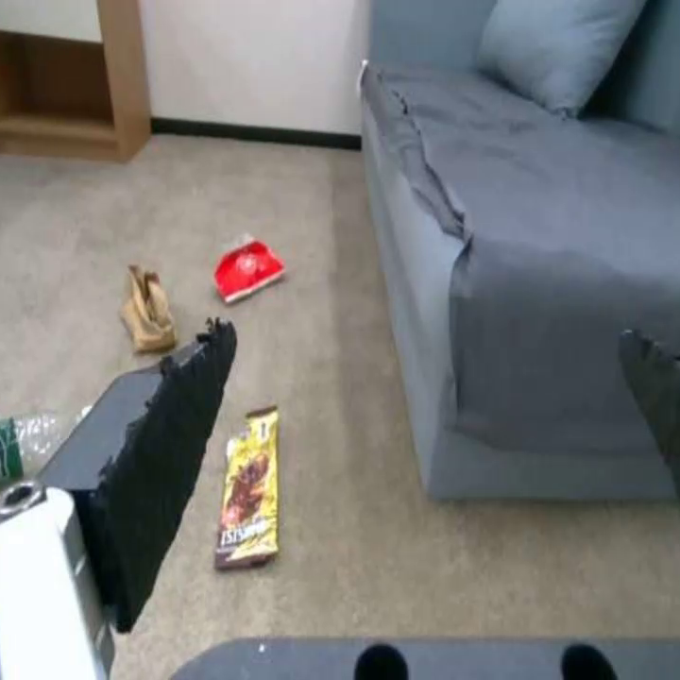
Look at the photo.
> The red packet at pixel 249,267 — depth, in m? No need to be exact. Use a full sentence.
Seen from the camera, the red packet at pixel 249,267 lies at a depth of 1.02 m.
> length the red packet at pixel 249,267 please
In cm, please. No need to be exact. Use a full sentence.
Taking its longest dimension, the red packet at pixel 249,267 measures about 14 cm.
